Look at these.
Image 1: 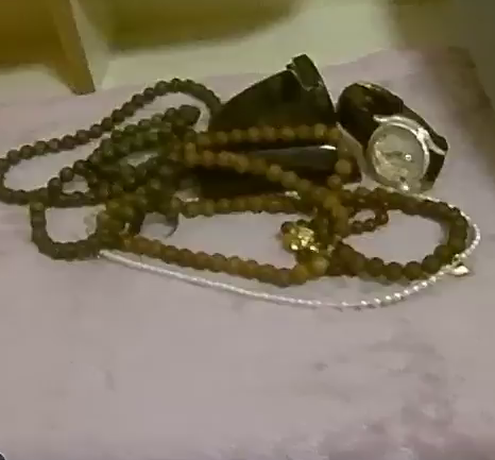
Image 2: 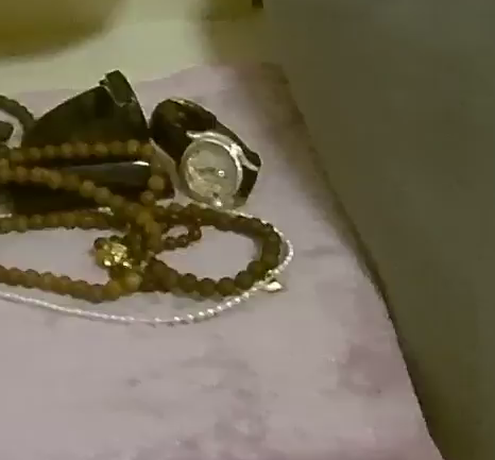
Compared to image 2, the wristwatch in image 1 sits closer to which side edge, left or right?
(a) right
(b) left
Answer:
(a)
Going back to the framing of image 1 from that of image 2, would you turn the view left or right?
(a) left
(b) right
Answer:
(a)
